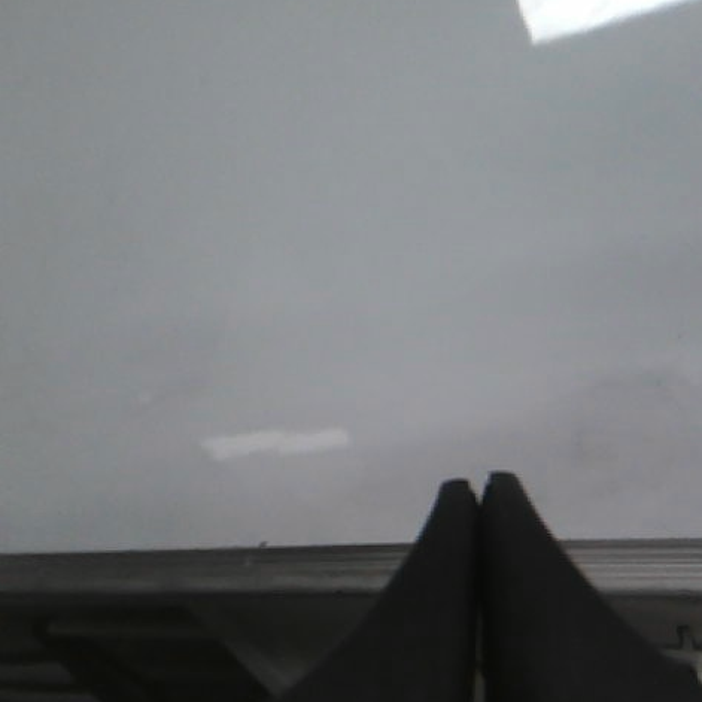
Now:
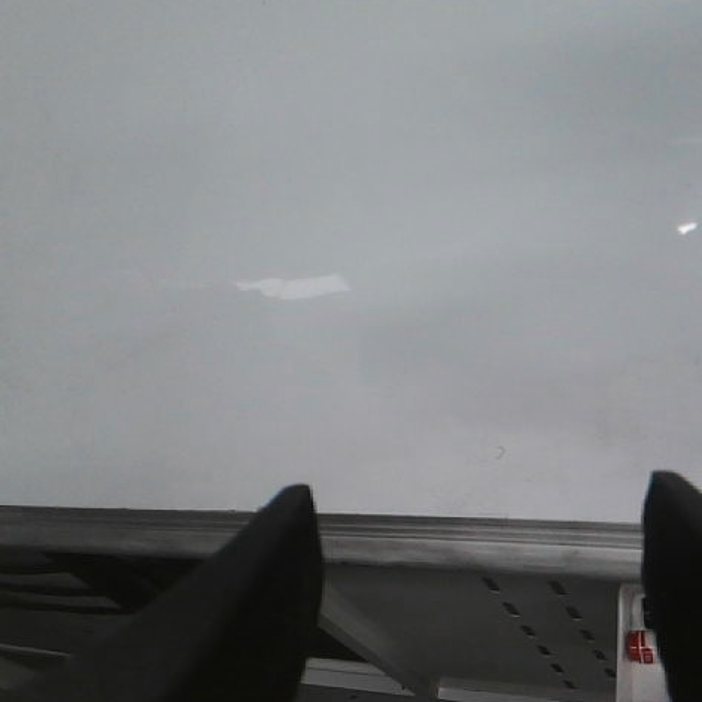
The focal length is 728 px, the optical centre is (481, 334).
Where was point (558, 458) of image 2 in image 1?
[541, 479]
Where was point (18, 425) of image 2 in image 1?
[42, 471]
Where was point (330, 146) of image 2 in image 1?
[352, 210]
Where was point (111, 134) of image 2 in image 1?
[166, 206]
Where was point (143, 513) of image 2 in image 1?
[150, 554]
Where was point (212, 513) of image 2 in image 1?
[216, 551]
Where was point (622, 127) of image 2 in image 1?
[592, 187]
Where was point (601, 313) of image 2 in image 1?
[578, 343]
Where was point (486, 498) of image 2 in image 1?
hidden
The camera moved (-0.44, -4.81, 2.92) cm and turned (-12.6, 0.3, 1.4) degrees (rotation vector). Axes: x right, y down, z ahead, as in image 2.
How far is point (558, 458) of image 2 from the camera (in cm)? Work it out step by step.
In image 1: (541, 479)
Lens distortion: small
Corrected for the turn = (541, 479) rotated by (12.6, -0.3, -1.4) degrees = (538, 316)
Disparity in y = 316 - 458 = -142 px
Pixels from centre = 316 - 334 = -18 px
Depth = (focal length * move down - pixels from centre * move ahead) / disparity = (728 * (-4.81) - (-18) * 2.92) / (-142) = (-3501.68 - (-52.56)) / (-142) = -3449.12 / (-142) = 24.3 cm
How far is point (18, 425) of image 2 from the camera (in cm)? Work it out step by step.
In image 1: (42, 471)
Lens distortion: small
Corrected for the turn = (42, 471) rotated by (12.6, -0.3, -1.4) degrees = (46, 320)
Disparity in y = 320 - 425 = -105 px
Pixels from centre = 320 - 334 = -14 px
Depth = (focal length * move down - pixels from centre * move ahead) / disparity = (728 * (-4.81) - (-14) * 2.92) / (-105) = (-3501.68 - (-40.88)) / (-105) = -3460.8 / (-105) = 33.0 cm
